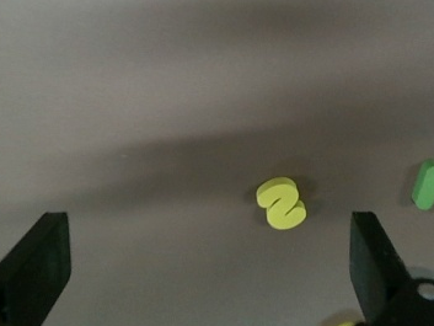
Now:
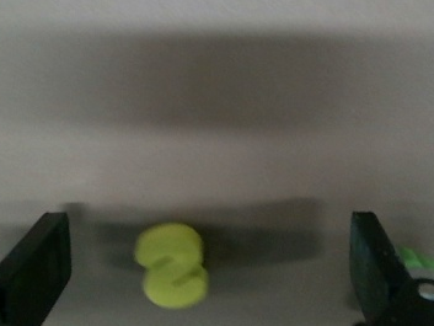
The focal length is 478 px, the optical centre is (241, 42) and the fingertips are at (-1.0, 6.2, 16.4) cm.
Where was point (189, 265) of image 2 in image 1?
[293, 201]
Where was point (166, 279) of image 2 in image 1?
[279, 212]
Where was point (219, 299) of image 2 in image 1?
[315, 217]
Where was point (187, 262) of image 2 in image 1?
[291, 199]
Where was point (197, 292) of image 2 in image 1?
[301, 216]
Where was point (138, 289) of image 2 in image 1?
[262, 221]
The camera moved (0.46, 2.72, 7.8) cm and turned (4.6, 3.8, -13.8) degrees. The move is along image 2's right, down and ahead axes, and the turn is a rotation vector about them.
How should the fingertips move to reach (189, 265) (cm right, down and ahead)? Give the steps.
Same point in image 1: (293, 201)
Lens distortion: small
Without the rotation = (293, 201) rotated by (-4.6, -3.8, 13.8) degrees = (217, 248)
Disparity in x = 217 - 189 = 28 px
Pixels from centre = 217 - 241 = -24 px
Depth = (focal length * move right - pixels from centre * move ahead) / disparity = (478 * 0.46 - (-24) * 7.8) / 28 = (219.88 - (-187.2)) / 28 = 407.08 / 28 = 14.5 cm
Right of the camera = (x - centre x) * depth / focal length = (189 - 241) * 14.5 / 478 = -1.6 cm
Down from the camera = (y - centre y) * depth / focal length = (265 - 42) * 14.5 / 478 = 6.8 cm
Offset = (right, down, depth) - fingertips = (-1.6, 6.8, 14.5) - (-1.0, 6.2, 16.4) = (-0.6, 0.6, -1.9) cm
Between the fingers? yes
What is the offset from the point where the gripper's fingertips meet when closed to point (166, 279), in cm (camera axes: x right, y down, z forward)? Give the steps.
Same point in image 1: (279, 212)
Lens distortion: small
Without the rotation = (279, 212) rotated by (-4.6, -3.8, 13.8) degrees = (201, 257)
Disparity in x = 201 - 166 = 35 px
Pixels from centre = 201 - 241 = -40 px
Depth = (focal length * move right - pixels from centre * move ahead) / disparity = (478 * 0.46 - (-40) * 7.8) / 35 = (219.88 - (-312)) / 35 = 531.88 / 35 = 15.2 cm
Right of the camera = (x - centre x) * depth / focal length = (166 - 241) * 15.2 / 478 = -2.4 cm
Down from the camera = (y - centre y) * depth / focal length = (279 - 42) * 15.2 / 478 = 7.5 cm
Offset = (right, down, depth) - fingertips = (-2.4, 7.5, 15.2) - (-1.0, 6.2, 16.4) = (-1.4, 1.3, -1.2) cm
Between the fingers? maybe
